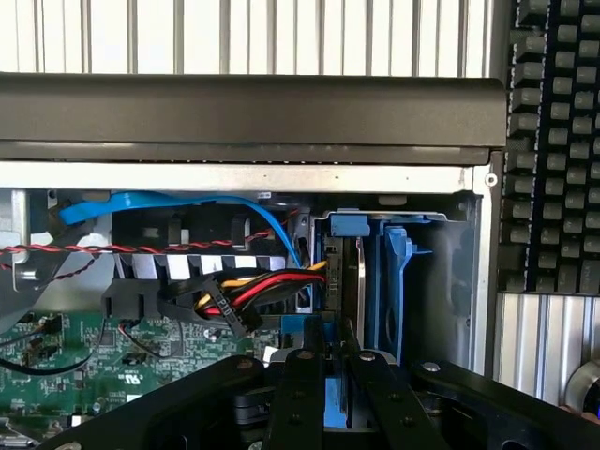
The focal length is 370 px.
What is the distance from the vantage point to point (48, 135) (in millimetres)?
145

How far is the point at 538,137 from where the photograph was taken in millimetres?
286

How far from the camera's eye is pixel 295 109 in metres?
0.144

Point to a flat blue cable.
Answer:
(161, 200)

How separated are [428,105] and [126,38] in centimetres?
29.0

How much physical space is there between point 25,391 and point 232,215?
0.863 ft

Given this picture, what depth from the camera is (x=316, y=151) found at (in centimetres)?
14.5

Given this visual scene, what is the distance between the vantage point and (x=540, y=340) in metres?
0.330

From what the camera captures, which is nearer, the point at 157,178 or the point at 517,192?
the point at 157,178

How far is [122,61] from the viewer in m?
0.319

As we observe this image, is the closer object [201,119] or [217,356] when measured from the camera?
[201,119]

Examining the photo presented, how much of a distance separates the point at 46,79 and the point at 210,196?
0.081 m

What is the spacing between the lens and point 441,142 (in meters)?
0.144

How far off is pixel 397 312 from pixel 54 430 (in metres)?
0.314

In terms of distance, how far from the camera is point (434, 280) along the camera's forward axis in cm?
20.2

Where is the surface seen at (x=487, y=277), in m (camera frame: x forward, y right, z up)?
(0.151, 0.077, -0.020)

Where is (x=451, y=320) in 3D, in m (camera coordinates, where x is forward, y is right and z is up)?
(0.182, 0.075, -0.045)

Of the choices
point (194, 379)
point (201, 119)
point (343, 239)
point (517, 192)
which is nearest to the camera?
point (194, 379)
